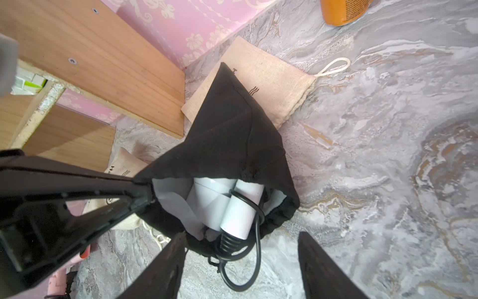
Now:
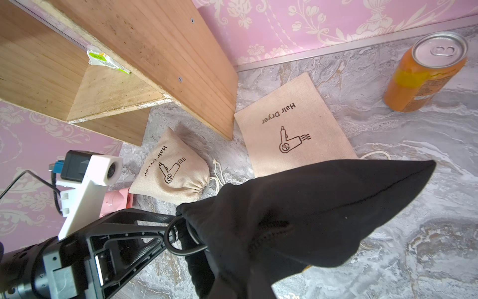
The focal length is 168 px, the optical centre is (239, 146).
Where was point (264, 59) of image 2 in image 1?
[208, 50]
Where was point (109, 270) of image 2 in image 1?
moved
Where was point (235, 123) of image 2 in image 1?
[185, 118]
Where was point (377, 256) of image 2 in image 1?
[375, 212]
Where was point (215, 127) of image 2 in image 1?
[148, 119]
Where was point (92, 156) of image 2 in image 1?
out of view
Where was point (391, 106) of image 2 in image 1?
[334, 24]
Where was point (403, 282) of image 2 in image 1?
[430, 242]
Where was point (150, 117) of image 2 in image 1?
[113, 148]
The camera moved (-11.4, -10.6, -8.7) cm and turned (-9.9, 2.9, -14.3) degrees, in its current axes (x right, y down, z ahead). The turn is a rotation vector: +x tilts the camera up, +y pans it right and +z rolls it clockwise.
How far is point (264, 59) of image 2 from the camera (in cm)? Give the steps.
Match in image 1: (208, 50)
Lens distortion: small, but non-square pixels can throw off triangulation
Depth by eye ≈ 50.5 cm
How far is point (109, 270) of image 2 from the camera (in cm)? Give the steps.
Match in image 1: it moved, so can't triangulate
Depth by eye ≈ 16.8 cm
